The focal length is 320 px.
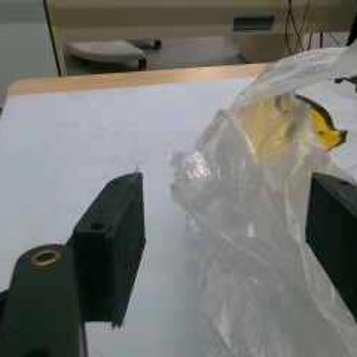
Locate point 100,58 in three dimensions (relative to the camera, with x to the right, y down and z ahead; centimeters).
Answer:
(-42.8, -66.0, 179.4)

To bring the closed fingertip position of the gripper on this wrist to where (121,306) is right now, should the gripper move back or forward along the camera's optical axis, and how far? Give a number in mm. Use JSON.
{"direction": "back", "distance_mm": 37}

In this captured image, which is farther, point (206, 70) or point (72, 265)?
point (206, 70)

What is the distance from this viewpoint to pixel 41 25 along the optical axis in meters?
1.237

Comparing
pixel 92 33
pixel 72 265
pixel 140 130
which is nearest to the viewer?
pixel 72 265

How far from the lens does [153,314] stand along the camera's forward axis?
208mm

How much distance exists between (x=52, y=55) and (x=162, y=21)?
0.479m

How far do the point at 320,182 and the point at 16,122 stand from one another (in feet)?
1.157

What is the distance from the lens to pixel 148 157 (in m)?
0.330

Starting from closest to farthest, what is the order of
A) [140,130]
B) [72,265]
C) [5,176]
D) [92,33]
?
[72,265], [5,176], [140,130], [92,33]

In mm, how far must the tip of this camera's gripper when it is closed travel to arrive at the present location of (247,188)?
69

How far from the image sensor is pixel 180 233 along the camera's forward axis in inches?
10.17

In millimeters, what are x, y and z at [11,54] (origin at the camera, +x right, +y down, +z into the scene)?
(-644, -479, 1265)

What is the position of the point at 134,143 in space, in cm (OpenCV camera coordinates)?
(-4.6, -3.7, 34.5)

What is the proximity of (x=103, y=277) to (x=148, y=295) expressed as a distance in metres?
0.156

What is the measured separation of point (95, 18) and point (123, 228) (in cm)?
142.6

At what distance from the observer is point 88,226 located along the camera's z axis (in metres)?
0.072

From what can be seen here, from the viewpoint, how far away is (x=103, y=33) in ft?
4.442

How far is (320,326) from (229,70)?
440mm

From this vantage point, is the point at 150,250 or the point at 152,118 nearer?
the point at 150,250

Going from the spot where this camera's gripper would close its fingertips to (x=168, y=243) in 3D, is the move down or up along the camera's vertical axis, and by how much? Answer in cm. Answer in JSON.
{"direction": "down", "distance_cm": 4.2}

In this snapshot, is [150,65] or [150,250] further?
[150,65]

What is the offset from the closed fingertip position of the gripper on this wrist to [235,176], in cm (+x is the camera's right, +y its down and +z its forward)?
(1.8, -0.9, 6.7)

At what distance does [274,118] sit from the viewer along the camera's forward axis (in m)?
0.205

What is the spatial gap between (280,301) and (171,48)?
217.3 centimetres

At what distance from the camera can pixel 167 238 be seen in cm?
25.3

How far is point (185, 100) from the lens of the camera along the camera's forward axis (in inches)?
16.60
